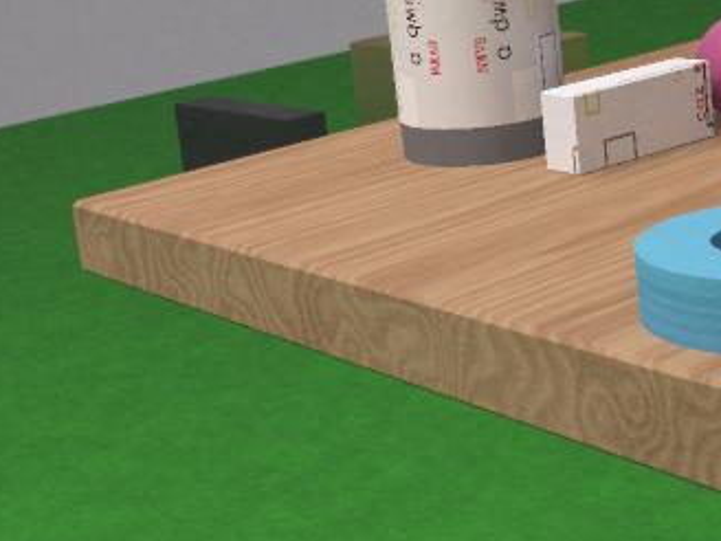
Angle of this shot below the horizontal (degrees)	16
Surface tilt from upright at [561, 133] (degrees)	0
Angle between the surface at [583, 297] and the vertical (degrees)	90
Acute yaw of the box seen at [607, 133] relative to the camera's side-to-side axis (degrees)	34
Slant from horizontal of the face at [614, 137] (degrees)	90
